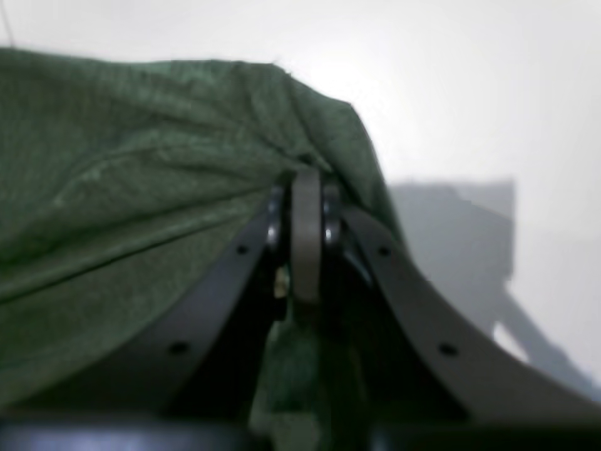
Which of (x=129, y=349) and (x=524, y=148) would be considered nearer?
(x=129, y=349)

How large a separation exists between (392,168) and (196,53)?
80 mm

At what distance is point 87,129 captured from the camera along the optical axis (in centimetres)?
13.3

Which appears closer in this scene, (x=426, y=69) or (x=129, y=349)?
(x=129, y=349)

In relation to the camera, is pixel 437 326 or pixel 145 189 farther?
pixel 145 189

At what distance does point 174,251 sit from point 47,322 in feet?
0.221

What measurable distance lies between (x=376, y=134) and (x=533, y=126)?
0.048m

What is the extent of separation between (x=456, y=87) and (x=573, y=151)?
4.0cm

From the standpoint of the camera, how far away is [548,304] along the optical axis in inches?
4.27

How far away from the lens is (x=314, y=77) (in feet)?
0.382

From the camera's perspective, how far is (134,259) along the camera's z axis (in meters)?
0.135

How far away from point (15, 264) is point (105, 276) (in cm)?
4.0

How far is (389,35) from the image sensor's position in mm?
108

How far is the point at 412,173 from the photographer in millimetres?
113

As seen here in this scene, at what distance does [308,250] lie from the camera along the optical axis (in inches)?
3.59

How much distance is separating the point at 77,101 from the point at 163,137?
38mm

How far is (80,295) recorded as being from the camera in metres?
0.141

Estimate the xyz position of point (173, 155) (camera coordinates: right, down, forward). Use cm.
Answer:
(-4.5, -2.5, 12.4)

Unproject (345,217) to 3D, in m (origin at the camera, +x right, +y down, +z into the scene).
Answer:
(0.012, -0.002, 0.095)

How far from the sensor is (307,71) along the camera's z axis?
116 mm

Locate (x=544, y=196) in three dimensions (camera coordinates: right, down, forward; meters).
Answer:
(0.077, -0.009, 0.105)
